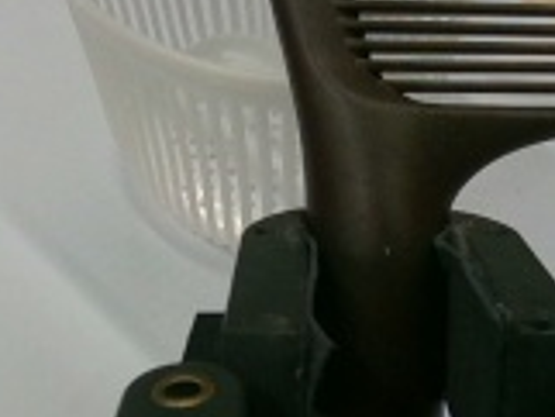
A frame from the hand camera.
Prompt: Relative to the camera, is the spot at pixel (160, 311) nearer than the dark comb at (394, 77)? Answer in JSON.
Response: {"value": false}

Prompt: The spot at pixel (36, 311) — depth, in millimetres? Answer in JSON.
Response: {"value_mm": 265}

Prompt: Give me the direct distance from the spot at pixel (122, 267) to the dark comb at (394, 77). Measure in millimetres. Answer in JSON.
Response: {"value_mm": 209}

Prompt: Could you work out the distance between the spot at pixel (194, 191) and the spot at pixel (36, 311), in millimetres? Answer in JSON.
Response: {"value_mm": 72}

